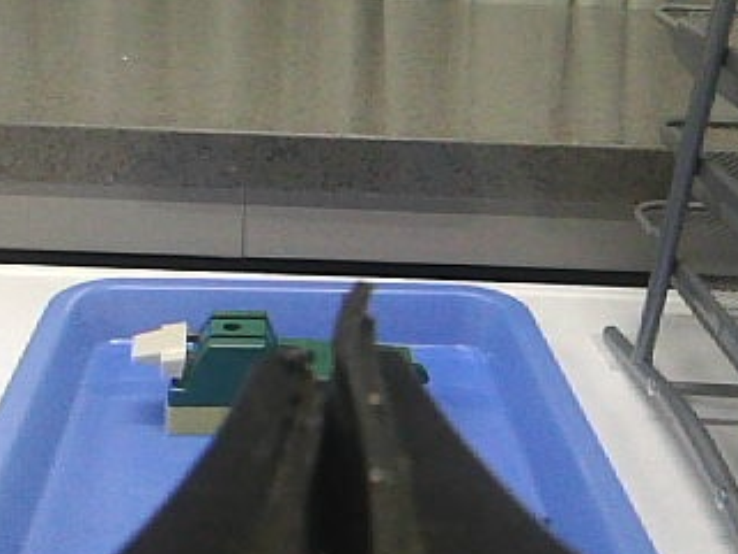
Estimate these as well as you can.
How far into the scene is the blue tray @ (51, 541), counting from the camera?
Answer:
That's 46.1 cm.
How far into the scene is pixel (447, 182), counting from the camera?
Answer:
That's 71.4 cm.
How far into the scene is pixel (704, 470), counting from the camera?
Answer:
That's 51.4 cm.
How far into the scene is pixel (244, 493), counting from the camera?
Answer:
That's 9.1 cm.
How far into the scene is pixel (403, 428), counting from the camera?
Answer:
That's 9.9 cm.
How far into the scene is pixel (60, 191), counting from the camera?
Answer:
That's 70.9 cm.
